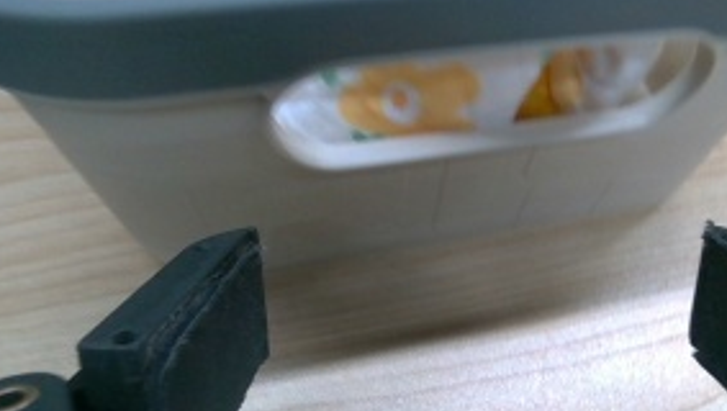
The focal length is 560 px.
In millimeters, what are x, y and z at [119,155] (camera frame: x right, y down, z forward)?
(-44, -9, 107)

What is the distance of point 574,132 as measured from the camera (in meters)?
0.12

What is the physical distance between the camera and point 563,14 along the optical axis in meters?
0.09

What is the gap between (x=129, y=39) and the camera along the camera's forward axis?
0.264ft

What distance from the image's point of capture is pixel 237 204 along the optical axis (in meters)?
0.12

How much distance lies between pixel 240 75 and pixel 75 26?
0.071 feet

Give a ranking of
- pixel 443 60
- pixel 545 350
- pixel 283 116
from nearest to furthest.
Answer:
pixel 443 60 → pixel 283 116 → pixel 545 350

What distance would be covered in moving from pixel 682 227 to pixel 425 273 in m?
0.08

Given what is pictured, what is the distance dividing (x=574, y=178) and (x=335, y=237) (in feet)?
0.21

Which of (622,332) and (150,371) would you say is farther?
(622,332)

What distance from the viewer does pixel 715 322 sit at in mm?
84

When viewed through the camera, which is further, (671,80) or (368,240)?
(368,240)

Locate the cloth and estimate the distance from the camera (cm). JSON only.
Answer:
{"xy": [443, 98], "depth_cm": 11.3}

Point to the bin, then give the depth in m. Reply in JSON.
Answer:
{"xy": [414, 16], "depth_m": 0.084}

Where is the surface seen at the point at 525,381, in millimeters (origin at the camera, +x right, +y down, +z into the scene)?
(42, 45, 138)

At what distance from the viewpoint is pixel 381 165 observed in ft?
0.38

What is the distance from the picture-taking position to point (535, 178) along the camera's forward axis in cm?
13.4

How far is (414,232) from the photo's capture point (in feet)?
0.50
